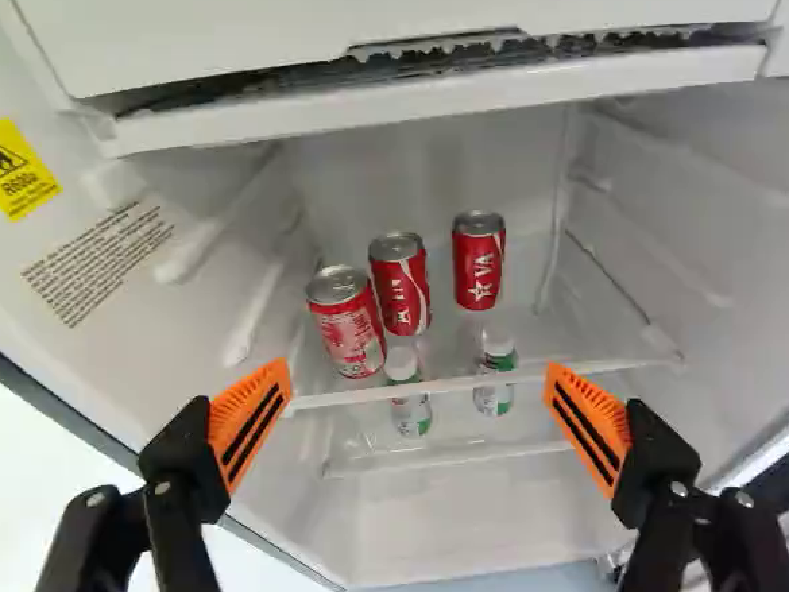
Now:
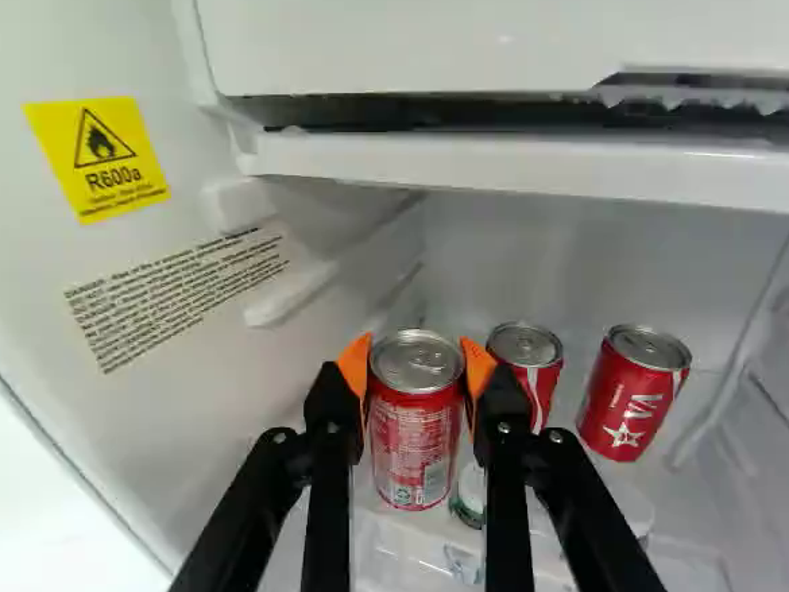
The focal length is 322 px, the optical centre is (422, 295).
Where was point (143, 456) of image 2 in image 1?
[122, 385]
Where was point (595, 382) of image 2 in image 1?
[455, 261]
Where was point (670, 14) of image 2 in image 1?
[365, 8]
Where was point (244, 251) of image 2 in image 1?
[134, 223]
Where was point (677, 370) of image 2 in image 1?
[496, 232]
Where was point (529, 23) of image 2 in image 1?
[288, 21]
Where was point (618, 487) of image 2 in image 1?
[487, 328]
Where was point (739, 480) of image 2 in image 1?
[572, 303]
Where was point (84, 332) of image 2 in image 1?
[45, 300]
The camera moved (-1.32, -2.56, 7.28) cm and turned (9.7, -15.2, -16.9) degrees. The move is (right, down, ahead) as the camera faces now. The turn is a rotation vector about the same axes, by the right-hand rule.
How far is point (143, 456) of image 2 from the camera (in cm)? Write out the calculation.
In image 1: (122, 385)
Lens distortion: small
Without the rotation = (122, 385) rotated by (-9.7, 15.2, 16.9) degrees = (227, 355)
Disparity in y = 355 - 456 = -101 px
Pixels from centre = 355 - 295 = 60 px
Depth = (focal length * move down - pixels from centre * move ahead) / disparity = (322 * (-2.56) - 60 * 7.28) / (-101) = (-824.32 - 436.8) / (-101) = -1261.12 / (-101) = 12.5 cm
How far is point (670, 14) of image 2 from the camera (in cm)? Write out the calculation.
In image 1: (365, 8)
Lens distortion: too large to triangulate
Estimated depth: about 7.3 cm
